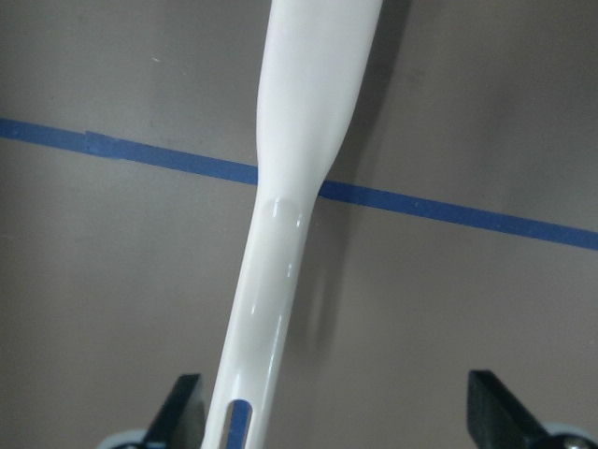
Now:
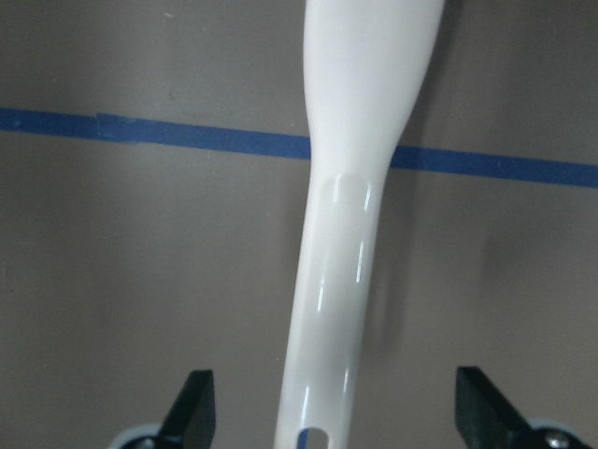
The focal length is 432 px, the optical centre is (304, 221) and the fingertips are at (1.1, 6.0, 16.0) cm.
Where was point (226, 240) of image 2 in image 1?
[186, 249]
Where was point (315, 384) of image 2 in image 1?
[245, 363]
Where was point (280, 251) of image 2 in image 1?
[232, 261]
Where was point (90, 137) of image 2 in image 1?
[78, 150]
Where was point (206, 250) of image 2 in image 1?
[168, 256]
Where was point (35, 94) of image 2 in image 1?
[34, 110]
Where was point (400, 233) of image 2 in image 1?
[334, 254]
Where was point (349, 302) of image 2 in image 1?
[279, 299]
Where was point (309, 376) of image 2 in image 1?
[241, 357]
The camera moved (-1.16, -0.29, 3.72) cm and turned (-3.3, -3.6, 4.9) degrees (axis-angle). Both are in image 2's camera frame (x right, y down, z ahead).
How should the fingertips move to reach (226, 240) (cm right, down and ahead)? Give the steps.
Match in image 1: (186, 249)
Lens distortion: small
Corrected for the turn = (186, 249) rotated by (3.3, 3.6, -4.9) degrees = (217, 233)
Disparity in x = 217 − 226 = -9 px, too small to triangulate
Depth by eye ≈ 20.2 cm
Right of the camera = (x − centre x) × depth ÷ focal length = (226 − 304) × 20.2 ÷ 432 = -3.6 cm
Down from the camera = (y − centre y) × depth ÷ focal length = (240 − 221) × 20.2 ÷ 432 = 0.9 cm
Offset = (right, down, depth) − fingertips = (-3.6, 0.9, 20.2) − (1.1, 6.0, 16.0) = (-4.7, -5.1, 4.2) cm
Between the fingers? no
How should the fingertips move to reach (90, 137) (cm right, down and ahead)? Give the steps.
Match in image 1: (78, 150)
Lens distortion: small, but the parallax is too slight for a reliable depth
Depth by eye ≈ 18.5 cm
Right of the camera = (x − centre x) × depth ÷ focal length = (90 − 304) × 18.5 ÷ 432 = -9.2 cm
Down from the camera = (y − centre y) × depth ÷ focal length = (137 − 221) × 18.5 ÷ 432 = -3.6 cm
Offset = (right, down, depth) − fingertips = (-9.2, -3.6, 18.5) − (1.1, 6.0, 16.0) = (-10.3, -9.6, 2.5) cm
Between the fingers? no
